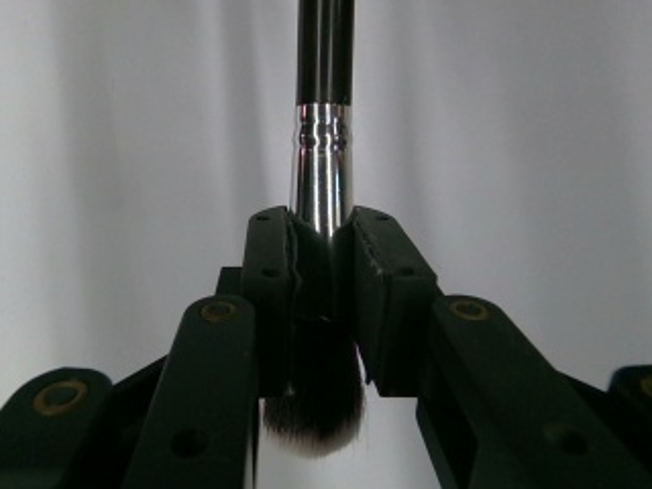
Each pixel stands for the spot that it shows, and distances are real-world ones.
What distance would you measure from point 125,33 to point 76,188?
0.06 metres

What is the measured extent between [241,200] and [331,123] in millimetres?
83

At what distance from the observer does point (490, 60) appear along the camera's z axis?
0.17 meters

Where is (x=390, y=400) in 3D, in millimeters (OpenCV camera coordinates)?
(23, 58, 166)

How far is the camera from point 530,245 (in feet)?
0.56

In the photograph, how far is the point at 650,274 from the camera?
0.17m

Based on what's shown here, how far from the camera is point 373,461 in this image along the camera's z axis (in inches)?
6.49

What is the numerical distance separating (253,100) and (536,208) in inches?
4.46

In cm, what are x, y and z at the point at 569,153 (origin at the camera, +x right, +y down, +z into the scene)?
(9.0, -3.4, 17.1)

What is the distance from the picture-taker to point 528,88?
0.17 m

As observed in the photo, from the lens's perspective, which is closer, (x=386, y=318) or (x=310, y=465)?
(x=386, y=318)

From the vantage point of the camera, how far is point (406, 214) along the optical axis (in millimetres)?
168

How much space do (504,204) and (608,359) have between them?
0.223 feet

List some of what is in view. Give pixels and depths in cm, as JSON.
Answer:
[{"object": "makeup brush", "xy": [320, 184], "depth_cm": 9.3}]

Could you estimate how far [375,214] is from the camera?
100 millimetres

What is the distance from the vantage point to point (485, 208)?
0.17m

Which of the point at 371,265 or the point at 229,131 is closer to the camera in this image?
the point at 371,265
